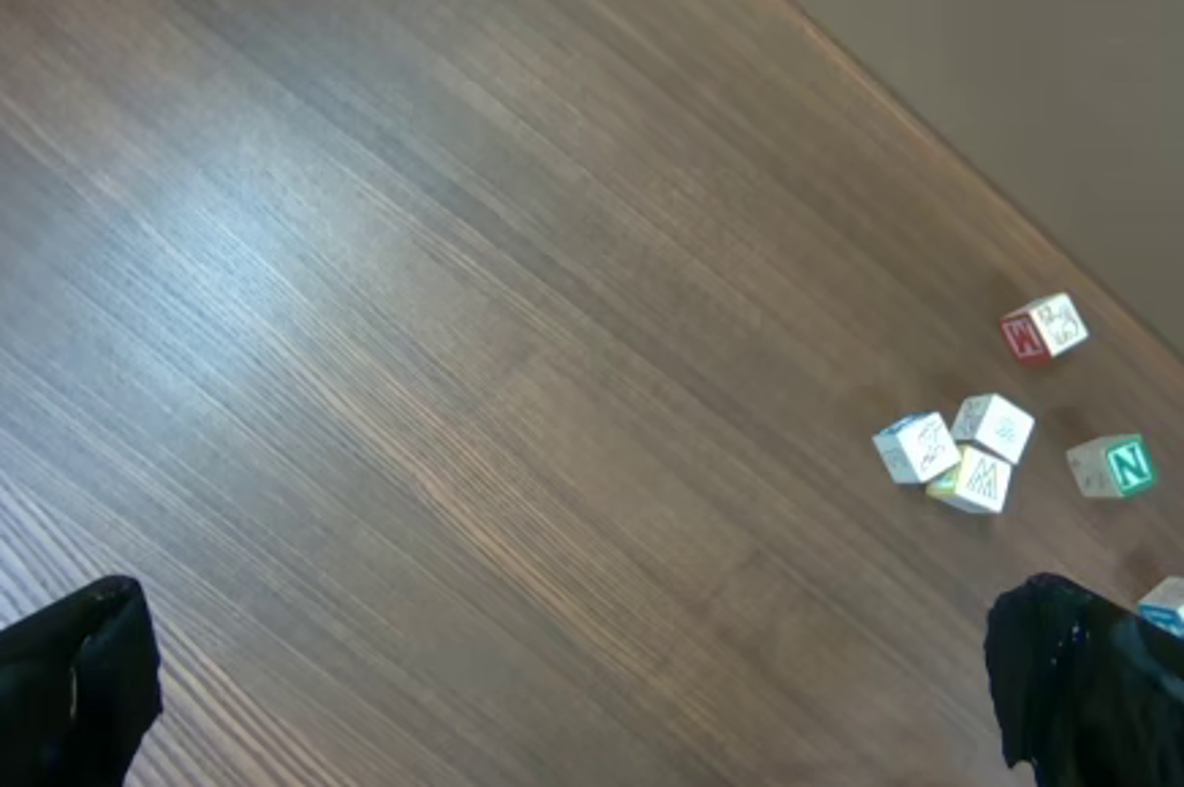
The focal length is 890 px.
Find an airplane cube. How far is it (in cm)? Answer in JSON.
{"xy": [916, 443], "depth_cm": 49.1}
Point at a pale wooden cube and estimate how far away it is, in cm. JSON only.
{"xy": [1179, 606], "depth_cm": 50.5}
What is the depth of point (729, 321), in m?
0.514
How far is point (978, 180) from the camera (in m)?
0.573
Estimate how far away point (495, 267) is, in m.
0.493
